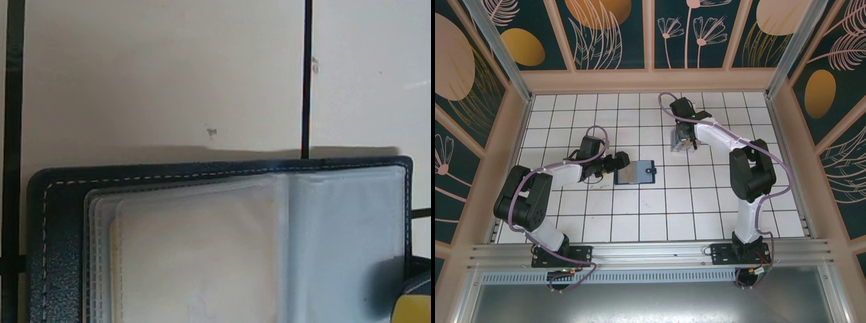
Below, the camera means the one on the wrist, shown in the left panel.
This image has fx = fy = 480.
Give the straight-line distance between the card holder near (227, 299) and the tool tip. Tell me briefly.

Something like 0.040 m.

